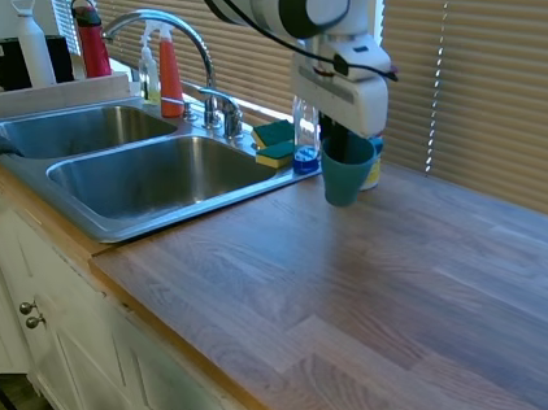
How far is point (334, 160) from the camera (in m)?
0.798
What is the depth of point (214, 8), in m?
0.637
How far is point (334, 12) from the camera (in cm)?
59.1
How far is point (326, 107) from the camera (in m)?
0.746
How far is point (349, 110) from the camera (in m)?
0.699
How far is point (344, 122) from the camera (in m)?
0.720
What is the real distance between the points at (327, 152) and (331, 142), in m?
0.024
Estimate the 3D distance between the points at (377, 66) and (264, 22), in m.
0.152
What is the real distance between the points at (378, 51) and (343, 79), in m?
0.058
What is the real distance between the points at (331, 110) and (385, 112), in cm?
9.1
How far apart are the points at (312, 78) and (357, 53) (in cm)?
11.9
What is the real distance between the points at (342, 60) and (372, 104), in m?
0.067
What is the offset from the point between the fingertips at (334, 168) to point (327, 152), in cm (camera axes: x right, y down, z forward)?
-1.1, -2.1, -2.2
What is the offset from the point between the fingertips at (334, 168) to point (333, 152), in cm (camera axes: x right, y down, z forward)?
-0.3, -1.8, -3.5
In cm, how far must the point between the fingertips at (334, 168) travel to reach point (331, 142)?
5.3
